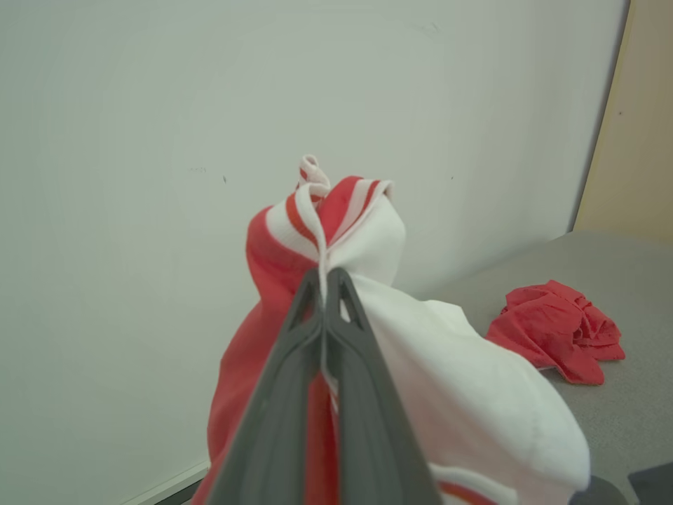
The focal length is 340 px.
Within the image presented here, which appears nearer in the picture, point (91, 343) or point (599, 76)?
point (91, 343)

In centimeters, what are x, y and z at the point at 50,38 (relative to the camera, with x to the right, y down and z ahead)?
(-30.4, -22.9, 33.9)

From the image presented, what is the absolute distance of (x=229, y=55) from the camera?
1.502 feet

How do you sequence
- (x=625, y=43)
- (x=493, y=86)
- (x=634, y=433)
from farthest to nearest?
(x=625, y=43), (x=493, y=86), (x=634, y=433)

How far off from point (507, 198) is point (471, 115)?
33.8cm

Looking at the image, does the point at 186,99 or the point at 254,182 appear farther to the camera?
the point at 254,182

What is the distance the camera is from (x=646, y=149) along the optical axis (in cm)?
113.6

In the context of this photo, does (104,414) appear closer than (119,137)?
No

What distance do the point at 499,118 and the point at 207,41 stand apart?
0.753 m

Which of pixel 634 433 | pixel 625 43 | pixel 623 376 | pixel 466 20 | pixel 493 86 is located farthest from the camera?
pixel 625 43

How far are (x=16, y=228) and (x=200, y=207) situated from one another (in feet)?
0.707

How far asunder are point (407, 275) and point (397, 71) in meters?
0.448

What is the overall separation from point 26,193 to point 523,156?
1.156 meters

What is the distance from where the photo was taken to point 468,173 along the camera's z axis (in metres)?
0.882

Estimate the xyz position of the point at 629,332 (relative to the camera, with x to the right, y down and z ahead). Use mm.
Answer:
(491, 133, 562)

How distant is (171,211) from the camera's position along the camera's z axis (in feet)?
1.525

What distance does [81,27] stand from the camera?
1.158ft

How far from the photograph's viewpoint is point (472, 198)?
927mm

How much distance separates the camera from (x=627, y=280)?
743 millimetres

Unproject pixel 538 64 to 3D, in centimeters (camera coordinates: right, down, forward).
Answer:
(54.8, -51.0, 93.8)

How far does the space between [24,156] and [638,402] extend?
801mm

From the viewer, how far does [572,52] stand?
1.046m

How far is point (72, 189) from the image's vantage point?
38.6cm
